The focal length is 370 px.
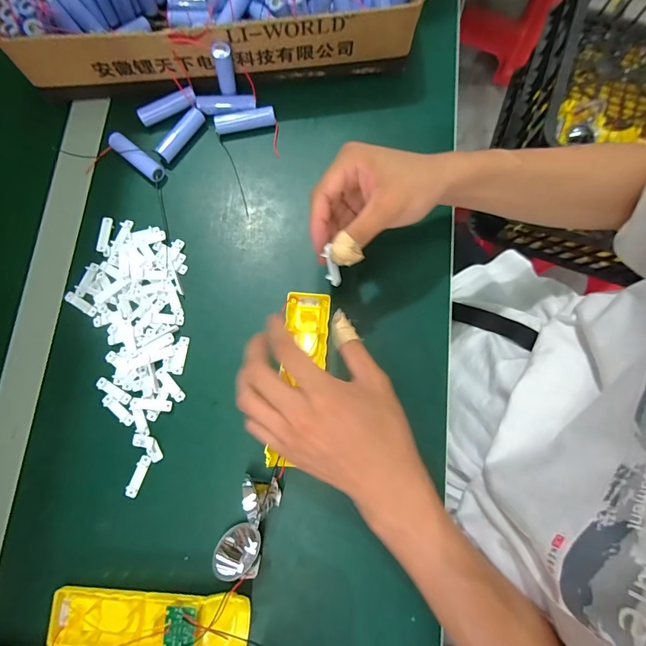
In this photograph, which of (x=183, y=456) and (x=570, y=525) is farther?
(x=183, y=456)

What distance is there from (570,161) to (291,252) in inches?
10.81

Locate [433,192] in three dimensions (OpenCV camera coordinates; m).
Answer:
(0.089, -0.105, 0.301)

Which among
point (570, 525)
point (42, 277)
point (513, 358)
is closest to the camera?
point (570, 525)

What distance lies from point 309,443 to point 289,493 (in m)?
0.125

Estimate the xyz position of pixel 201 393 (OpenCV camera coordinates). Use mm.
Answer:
(-119, 69, 366)

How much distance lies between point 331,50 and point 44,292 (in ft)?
1.270

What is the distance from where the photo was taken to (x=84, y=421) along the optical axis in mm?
360

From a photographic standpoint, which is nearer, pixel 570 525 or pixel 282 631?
pixel 570 525

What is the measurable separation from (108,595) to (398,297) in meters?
0.376

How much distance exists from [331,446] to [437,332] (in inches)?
7.42

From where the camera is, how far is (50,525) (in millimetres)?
346

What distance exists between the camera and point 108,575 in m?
0.332

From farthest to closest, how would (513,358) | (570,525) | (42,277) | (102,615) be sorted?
(513,358), (42,277), (102,615), (570,525)

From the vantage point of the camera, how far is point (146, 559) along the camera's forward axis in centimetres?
33.6

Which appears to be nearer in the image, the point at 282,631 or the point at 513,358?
the point at 282,631

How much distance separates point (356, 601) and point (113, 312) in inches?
13.95

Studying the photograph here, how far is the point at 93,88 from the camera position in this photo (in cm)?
41.3

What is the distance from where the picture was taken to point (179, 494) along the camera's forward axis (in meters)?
0.345

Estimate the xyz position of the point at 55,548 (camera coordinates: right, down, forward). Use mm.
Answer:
(-246, 207, 343)

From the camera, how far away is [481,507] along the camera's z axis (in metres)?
0.352

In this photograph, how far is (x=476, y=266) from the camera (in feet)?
1.763

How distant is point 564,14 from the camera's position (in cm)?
57.2
